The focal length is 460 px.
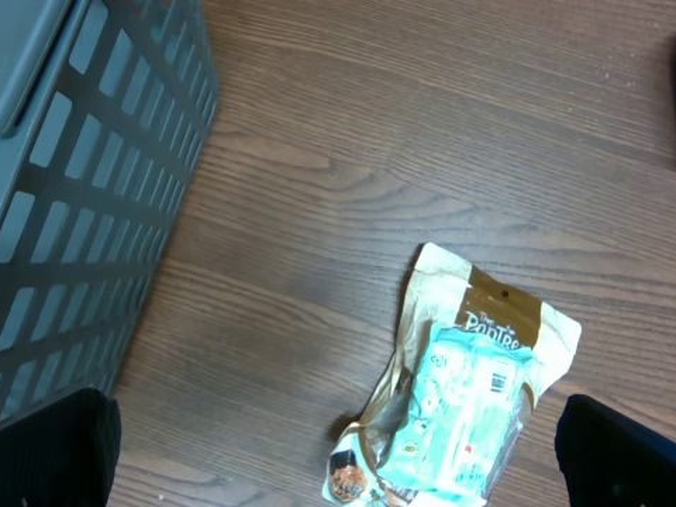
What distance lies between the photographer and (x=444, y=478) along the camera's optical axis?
1.112 ft

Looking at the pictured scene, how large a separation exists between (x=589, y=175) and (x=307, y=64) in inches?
10.43

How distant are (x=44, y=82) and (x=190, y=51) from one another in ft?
0.515

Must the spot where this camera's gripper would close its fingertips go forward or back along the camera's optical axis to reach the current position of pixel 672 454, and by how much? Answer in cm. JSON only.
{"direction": "back", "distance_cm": 2.6}

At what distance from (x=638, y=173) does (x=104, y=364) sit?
0.463 m

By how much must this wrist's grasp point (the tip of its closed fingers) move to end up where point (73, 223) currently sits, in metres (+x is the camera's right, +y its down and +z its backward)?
(-0.117, -0.048, -0.110)

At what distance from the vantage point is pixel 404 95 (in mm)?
402

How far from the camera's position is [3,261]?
0.163m

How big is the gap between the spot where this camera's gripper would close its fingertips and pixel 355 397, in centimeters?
30.5

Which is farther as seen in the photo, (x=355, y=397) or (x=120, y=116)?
(x=355, y=397)

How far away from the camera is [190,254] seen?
389mm

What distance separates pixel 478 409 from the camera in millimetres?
338

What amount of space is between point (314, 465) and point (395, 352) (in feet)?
0.381

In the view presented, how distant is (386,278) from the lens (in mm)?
393

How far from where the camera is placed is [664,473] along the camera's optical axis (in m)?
0.067

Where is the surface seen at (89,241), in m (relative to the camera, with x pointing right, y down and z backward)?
(-0.126, -0.006, -0.228)

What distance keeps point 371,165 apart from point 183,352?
0.742 ft

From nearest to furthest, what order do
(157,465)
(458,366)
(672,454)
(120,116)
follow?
1. (672,454)
2. (120,116)
3. (458,366)
4. (157,465)

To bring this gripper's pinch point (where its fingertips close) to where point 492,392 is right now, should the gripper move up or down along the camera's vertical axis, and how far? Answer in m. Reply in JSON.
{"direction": "down", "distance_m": 0.068}

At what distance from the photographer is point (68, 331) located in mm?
240

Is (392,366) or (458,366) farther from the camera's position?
(392,366)

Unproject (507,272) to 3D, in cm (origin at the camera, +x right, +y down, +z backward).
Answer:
(14.6, 1.6, -39.6)

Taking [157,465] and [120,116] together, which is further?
[157,465]

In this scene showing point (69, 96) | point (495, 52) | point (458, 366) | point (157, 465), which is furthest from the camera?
point (495, 52)

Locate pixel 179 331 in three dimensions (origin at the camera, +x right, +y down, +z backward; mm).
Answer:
(-135, 66, -385)

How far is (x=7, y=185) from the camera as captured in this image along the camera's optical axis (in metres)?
0.134

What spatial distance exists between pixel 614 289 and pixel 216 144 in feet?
1.204
